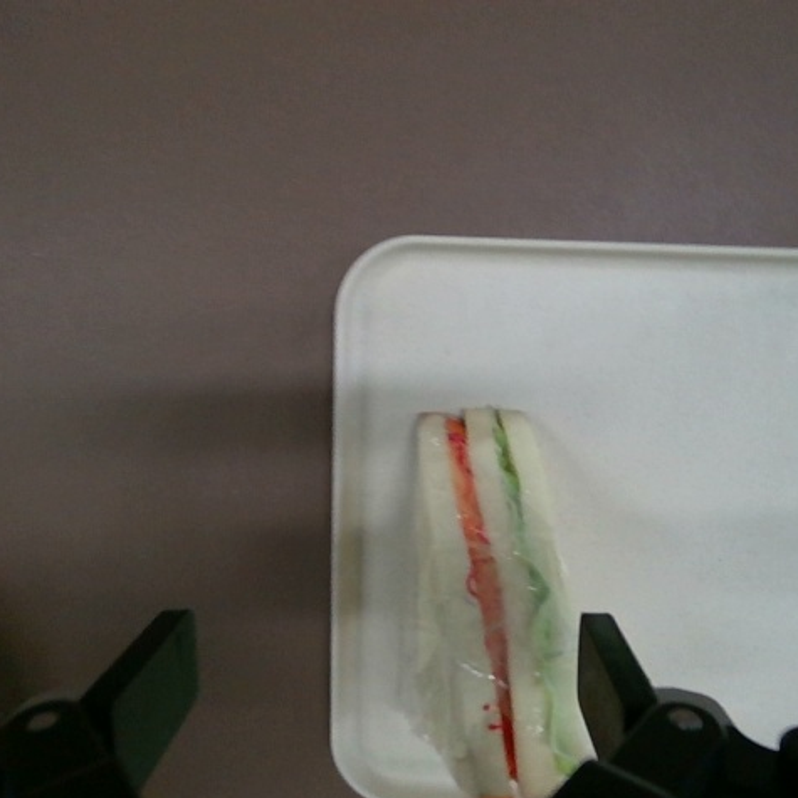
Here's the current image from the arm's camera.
State the lateral offset of the sandwich located at [486, 588] with respect to the gripper tips. [mm] No need to be exact. Say it as you would aloud. -> twenty-nine millimetres right
State the lateral offset of the cream tray located at [738, 437] with respect to the gripper tips. [mm] No need to be exact. Say it as you would aloud. -> one hundred forty-three millimetres right
Along the gripper's pointing direction, how far is the fingertip plane from the sandwich located at [486, 588], in mm? No need to be exact. Say it as you would aloud. -> sixty-nine millimetres
Is the cream tray located at [738, 437] beyond where the jaws end up after a 60 millimetres advance along their pointing direction? -> yes
